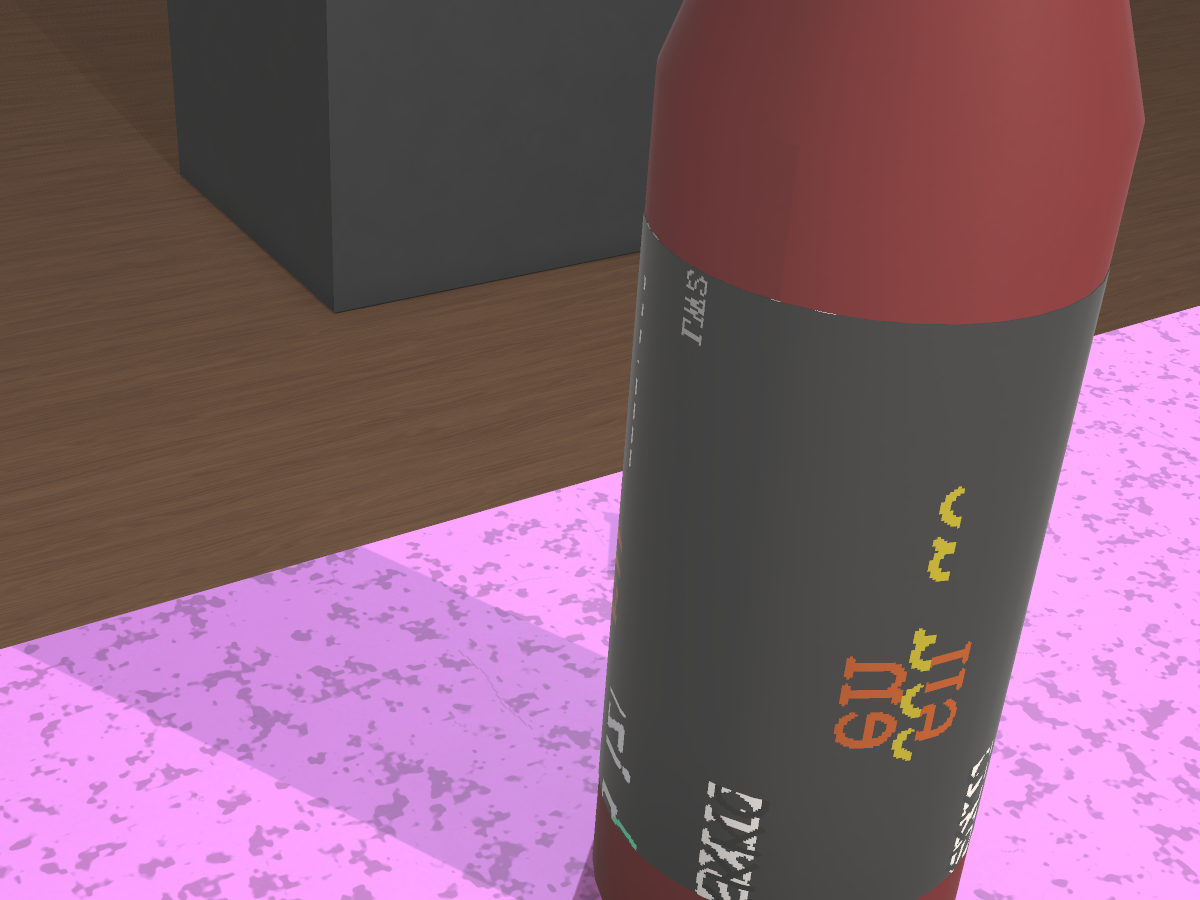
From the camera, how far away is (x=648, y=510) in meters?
0.168

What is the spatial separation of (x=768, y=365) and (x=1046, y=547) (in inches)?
5.92

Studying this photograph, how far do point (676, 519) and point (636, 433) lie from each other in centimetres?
1.1

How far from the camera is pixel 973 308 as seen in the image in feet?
0.467

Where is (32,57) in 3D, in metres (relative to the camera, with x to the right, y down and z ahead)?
(-1.096, -0.758, 3.014)

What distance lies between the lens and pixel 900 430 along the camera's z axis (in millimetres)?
148

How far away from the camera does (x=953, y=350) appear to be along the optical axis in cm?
14.4

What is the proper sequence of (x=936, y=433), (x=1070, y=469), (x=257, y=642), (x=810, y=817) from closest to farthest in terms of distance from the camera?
(x=936, y=433) → (x=810, y=817) → (x=257, y=642) → (x=1070, y=469)

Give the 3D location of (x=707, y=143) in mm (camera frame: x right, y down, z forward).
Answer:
(10, -28, 144)

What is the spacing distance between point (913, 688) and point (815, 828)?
0.069 ft

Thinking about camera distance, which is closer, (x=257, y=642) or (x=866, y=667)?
(x=866, y=667)

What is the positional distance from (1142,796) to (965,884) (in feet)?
0.115

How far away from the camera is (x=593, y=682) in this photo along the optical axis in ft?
0.787

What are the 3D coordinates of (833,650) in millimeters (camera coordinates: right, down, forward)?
(24, 21, 161)

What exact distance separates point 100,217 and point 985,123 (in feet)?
7.787

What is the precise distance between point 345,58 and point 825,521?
1.891 m

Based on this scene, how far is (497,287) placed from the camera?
2220 mm

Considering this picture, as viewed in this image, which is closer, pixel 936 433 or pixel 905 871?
pixel 936 433

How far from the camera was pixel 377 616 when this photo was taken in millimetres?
251

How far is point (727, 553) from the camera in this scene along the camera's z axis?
0.160 m

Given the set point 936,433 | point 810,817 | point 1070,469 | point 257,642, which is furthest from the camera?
point 1070,469

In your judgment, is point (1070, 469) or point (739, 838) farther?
point (1070, 469)

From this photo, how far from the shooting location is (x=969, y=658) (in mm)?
166
